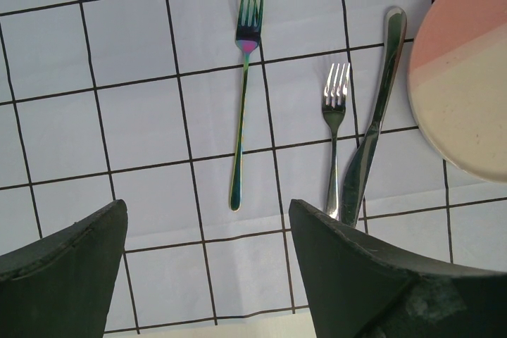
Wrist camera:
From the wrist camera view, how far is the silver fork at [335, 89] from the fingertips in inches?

8.2

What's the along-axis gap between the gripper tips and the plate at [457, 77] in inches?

6.4

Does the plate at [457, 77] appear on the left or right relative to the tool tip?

right

